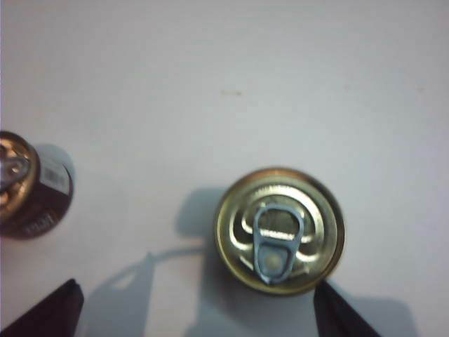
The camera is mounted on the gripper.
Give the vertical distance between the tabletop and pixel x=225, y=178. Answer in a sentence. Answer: It's 0 mm up.
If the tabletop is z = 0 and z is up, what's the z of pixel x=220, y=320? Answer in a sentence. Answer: It's 0 mm up.
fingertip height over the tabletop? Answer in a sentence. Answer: I'd estimate 69 mm.
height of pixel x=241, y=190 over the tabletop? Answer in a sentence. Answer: It's 39 mm up.
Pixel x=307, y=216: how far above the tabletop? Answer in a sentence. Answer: It's 38 mm up.
